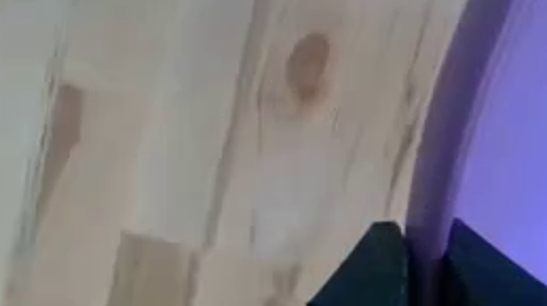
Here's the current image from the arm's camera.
Q1. Tell me the distance between the camera and the surface at (30, 28).
A1. approximately 33.5 cm

Q2. Do you think the surface at (402, 254) or the surface at (260, 58) is closer to the camera?
A2. the surface at (402, 254)

Q3. Can you estimate how far the surface at (30, 28) is from the surface at (123, 1)?
A3. approximately 4.6 cm

Q4. Estimate the distance between the camera and the surface at (51, 66).
A4. approximately 33.7 cm

Q5. Looking at this photo, what's the depth of the surface at (123, 1)?
A5. approximately 32.8 cm

Q6. How distant is the surface at (51, 66) from the surface at (315, 55)?
A6. approximately 12.5 cm

Q7. How far is the surface at (315, 55) from where the picture was taken?
A7. approximately 32.3 cm

Q8. From the camera, how far is the surface at (395, 68)?
A8. approximately 32.0 cm

